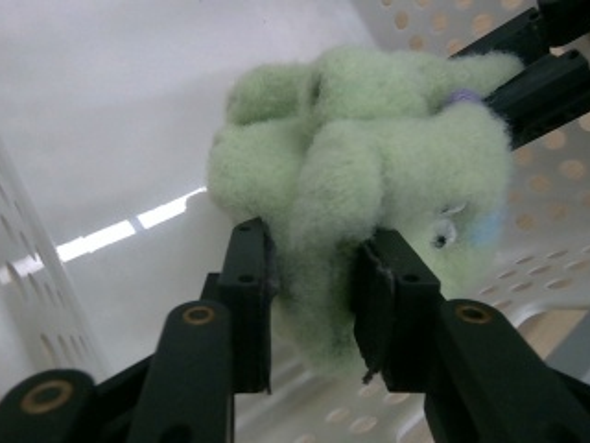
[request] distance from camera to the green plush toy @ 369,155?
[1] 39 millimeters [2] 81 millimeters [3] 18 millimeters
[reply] [2] 81 millimeters
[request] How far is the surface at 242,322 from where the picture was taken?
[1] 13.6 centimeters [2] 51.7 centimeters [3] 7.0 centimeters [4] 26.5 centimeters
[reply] [3] 7.0 centimeters
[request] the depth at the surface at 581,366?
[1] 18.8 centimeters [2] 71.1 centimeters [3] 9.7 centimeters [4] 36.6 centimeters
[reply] [3] 9.7 centimeters
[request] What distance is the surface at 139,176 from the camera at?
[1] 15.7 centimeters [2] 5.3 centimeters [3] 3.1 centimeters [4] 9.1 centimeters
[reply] [1] 15.7 centimeters
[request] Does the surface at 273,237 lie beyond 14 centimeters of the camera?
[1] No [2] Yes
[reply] [1] No
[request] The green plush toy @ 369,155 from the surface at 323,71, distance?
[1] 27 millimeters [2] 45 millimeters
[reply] [1] 27 millimeters
